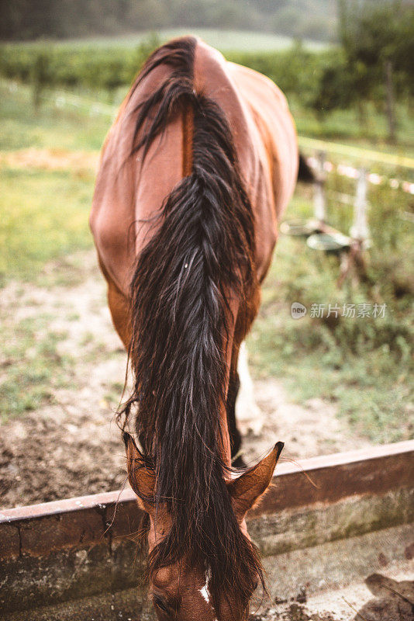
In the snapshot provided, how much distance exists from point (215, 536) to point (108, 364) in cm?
227

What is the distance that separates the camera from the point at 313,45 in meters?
20.3

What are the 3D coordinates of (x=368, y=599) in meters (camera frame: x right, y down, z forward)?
(0.58, 1.03, 1.72)

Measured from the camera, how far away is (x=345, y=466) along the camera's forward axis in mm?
1786

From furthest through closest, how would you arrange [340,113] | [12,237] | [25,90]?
[25,90]
[340,113]
[12,237]

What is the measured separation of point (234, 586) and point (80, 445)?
1587 mm

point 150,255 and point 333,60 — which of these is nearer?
point 150,255

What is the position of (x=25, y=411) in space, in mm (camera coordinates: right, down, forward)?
(-991, 549, 2633)

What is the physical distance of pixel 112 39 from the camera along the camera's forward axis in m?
33.6

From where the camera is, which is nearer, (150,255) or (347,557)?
(150,255)

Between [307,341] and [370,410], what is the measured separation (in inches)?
30.7

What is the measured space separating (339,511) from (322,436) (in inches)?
29.3

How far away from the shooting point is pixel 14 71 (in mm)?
32656

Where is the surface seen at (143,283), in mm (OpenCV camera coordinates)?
(-165, -69, 1241)

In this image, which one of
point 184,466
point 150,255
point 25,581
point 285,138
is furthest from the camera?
point 285,138

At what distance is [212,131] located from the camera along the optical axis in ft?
4.71

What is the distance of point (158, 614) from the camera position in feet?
3.45

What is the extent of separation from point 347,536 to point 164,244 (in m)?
1.43

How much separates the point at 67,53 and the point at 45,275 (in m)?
39.8

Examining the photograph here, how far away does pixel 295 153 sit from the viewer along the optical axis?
342 centimetres

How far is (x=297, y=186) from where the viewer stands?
791cm

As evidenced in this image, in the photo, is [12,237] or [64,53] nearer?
[12,237]

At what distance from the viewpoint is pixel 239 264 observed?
4.31 feet
